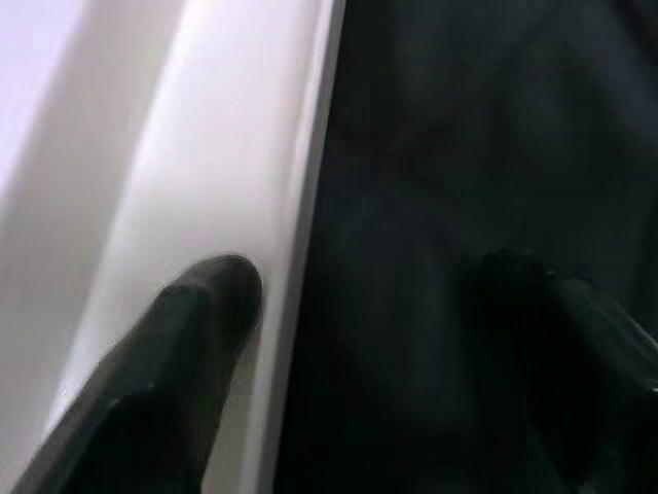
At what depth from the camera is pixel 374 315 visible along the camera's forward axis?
10.1 cm

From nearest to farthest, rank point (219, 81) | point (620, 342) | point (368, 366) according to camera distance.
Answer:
point (620, 342) < point (368, 366) < point (219, 81)

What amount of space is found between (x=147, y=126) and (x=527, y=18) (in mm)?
122

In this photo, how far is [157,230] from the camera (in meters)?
0.118

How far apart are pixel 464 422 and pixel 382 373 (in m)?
0.020

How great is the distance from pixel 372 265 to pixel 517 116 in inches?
2.38

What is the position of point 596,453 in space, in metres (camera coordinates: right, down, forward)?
(0.039, 0.031, 0.062)

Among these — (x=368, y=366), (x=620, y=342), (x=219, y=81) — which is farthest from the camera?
(x=219, y=81)

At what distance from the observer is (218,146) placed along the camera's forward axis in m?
0.128

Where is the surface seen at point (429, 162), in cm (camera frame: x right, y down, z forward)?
(2.7, -2.3, 11.6)

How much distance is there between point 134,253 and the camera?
115 mm

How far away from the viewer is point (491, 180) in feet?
0.375

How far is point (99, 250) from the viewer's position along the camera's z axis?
115mm

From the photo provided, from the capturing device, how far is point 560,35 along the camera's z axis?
4.92 inches

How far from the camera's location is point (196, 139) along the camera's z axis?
0.130 meters

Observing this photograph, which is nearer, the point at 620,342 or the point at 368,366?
the point at 620,342

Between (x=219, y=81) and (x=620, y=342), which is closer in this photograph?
(x=620, y=342)

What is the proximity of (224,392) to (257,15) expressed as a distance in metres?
0.124

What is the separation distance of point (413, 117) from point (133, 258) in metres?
0.087

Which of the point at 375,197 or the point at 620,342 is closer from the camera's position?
the point at 620,342

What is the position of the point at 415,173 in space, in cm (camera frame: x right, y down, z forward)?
(2.3, -2.0, 11.6)

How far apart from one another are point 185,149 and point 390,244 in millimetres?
70

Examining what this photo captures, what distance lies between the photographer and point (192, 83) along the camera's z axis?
0.137m
